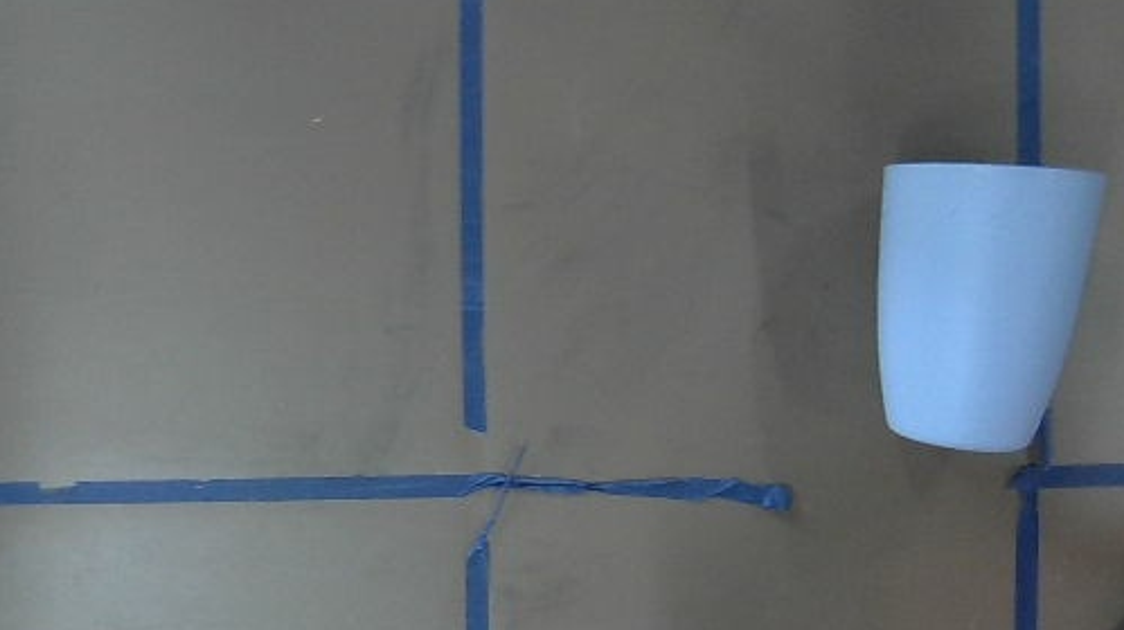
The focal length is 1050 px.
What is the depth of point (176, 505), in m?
0.451
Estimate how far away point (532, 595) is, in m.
0.451
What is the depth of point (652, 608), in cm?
45.1
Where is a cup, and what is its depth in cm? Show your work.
Pixel: (985, 264)
Edges: (974, 448), (996, 165)
Size in the image = √((996 - 974)² + (448 - 165)²) = 284 px
Physical size ≈ 10.6 cm
Depth = focal length × physical size / size in the image = 1050 × 10.6 / 284 = 39.2 cm
